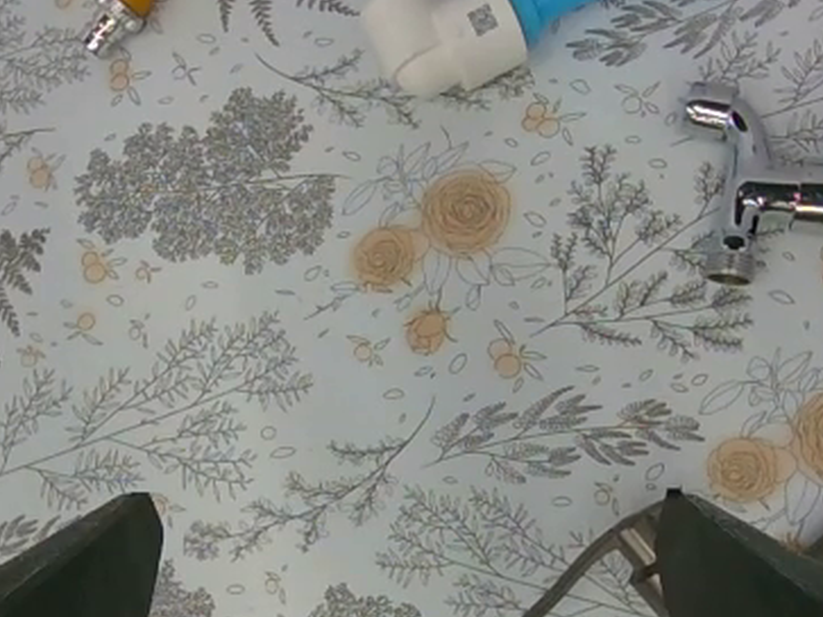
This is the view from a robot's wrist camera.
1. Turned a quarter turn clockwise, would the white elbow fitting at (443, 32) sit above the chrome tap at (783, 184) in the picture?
yes
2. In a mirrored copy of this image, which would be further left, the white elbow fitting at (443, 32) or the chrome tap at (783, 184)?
the chrome tap
